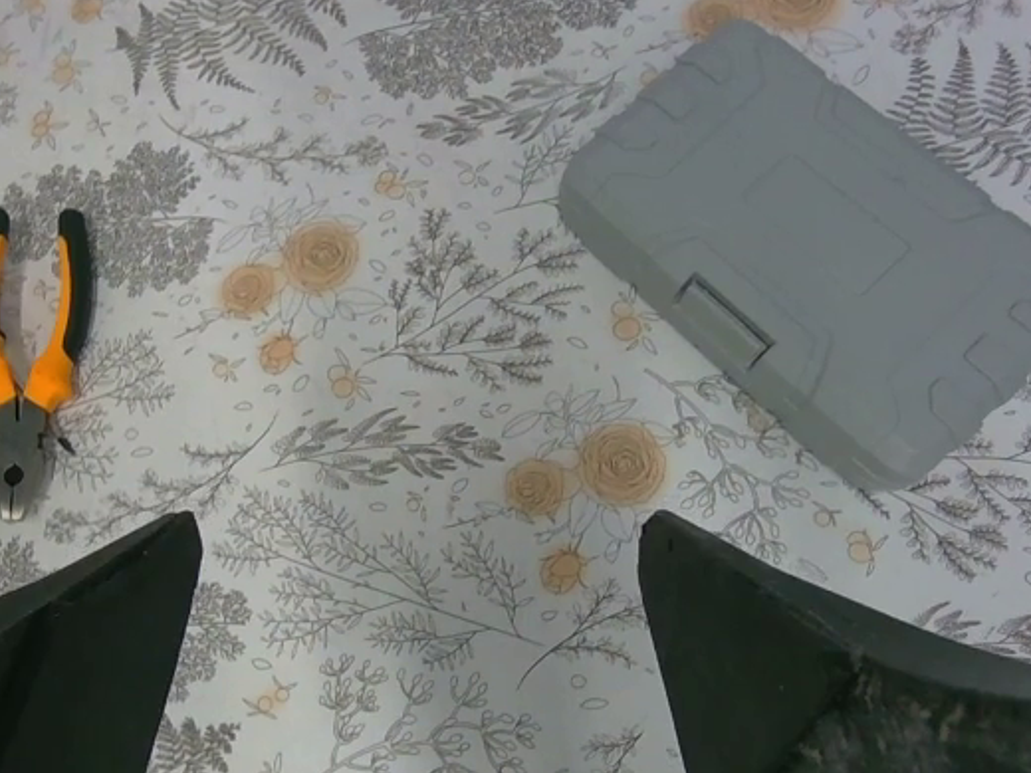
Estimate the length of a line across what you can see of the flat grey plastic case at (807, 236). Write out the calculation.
Real span ~ 19.3 cm
Edge pixels: (646, 90), (996, 407)
Span in the image = sqrt((996 - 646)**2 + (407 - 90)**2) = 472 px
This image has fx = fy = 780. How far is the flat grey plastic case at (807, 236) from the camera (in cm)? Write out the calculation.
Depth = focal length * real span / span in the image = 780 * 19.3 / 472 = 31.9 cm
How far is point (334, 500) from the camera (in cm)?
36.9
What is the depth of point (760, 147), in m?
0.330
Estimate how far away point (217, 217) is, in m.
0.410
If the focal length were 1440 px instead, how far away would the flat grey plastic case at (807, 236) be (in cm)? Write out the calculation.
Depth = focal length * real span / span in the image = 1440 * 19.3 / 472 = 58.9 cm
